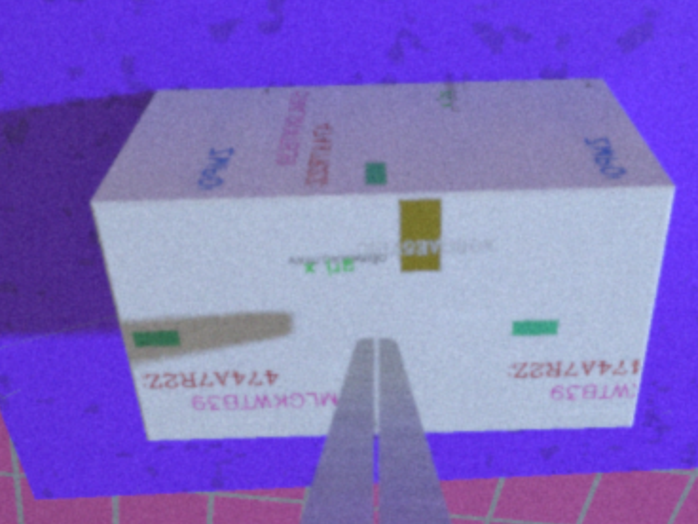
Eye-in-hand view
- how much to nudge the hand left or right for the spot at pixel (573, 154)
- right: 0.040 meters
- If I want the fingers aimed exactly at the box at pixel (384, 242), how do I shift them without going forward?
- right: 0.002 meters, up: 0.017 meters
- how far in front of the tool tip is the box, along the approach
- approx. 0.011 meters
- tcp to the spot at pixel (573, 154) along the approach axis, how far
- approx. 0.026 meters
